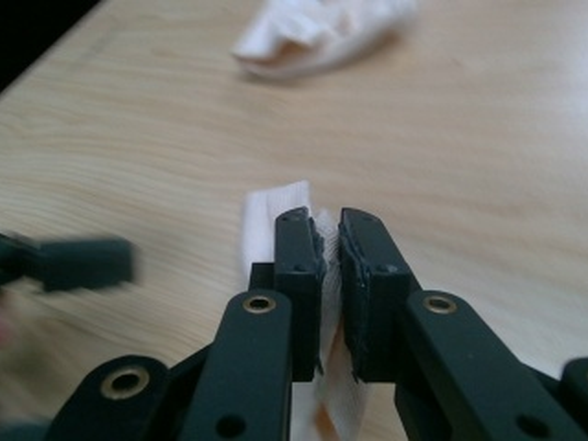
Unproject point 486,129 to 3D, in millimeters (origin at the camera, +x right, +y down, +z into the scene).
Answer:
(96, -45, 199)

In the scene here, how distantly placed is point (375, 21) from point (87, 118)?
236 millimetres

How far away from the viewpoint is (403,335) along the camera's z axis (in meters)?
0.074

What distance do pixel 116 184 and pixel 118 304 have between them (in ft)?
0.301

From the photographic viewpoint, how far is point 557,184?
171mm

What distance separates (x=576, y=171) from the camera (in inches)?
6.77

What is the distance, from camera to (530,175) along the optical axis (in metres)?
0.178

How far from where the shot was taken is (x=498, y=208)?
173 mm

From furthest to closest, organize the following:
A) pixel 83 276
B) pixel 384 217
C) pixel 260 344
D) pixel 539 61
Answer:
pixel 539 61 → pixel 384 217 → pixel 83 276 → pixel 260 344

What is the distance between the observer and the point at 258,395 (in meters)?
0.051

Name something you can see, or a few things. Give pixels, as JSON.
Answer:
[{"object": "cloth", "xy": [267, 215]}]

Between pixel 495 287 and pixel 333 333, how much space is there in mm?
94

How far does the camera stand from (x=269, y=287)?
0.085 meters

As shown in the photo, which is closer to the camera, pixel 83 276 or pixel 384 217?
pixel 83 276

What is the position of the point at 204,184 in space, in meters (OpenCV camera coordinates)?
(-0.053, -0.021, 0.237)

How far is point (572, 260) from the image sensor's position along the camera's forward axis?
0.152 meters

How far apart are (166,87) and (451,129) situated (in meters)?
0.220

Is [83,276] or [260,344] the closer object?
[260,344]
